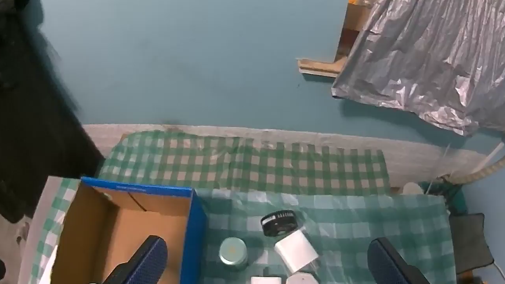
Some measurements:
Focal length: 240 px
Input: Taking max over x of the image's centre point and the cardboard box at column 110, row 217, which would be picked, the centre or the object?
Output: the centre
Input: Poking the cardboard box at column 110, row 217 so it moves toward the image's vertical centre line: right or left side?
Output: left
